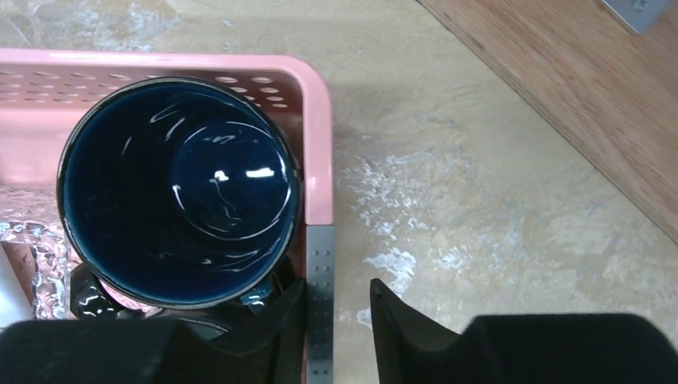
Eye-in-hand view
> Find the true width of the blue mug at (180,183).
9.0 centimeters
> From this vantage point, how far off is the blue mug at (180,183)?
18.3 centimeters
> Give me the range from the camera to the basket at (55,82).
15.7 centimeters
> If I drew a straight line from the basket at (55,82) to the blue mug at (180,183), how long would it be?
6.9 centimeters
